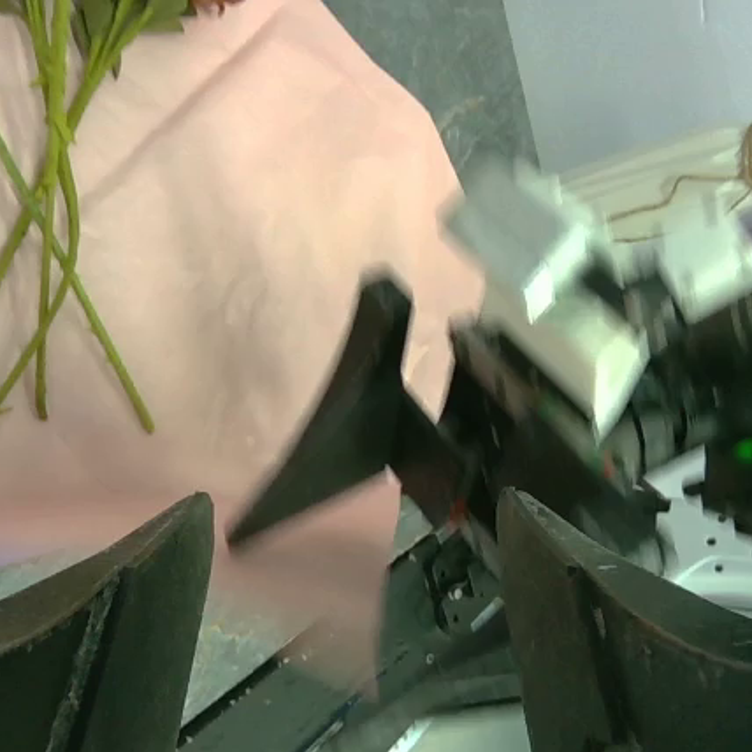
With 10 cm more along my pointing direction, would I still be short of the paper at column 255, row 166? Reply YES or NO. YES
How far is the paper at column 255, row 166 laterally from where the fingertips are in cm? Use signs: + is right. -6.4
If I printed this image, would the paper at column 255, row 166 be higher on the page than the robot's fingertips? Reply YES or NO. YES
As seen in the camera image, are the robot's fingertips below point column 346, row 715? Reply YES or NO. NO
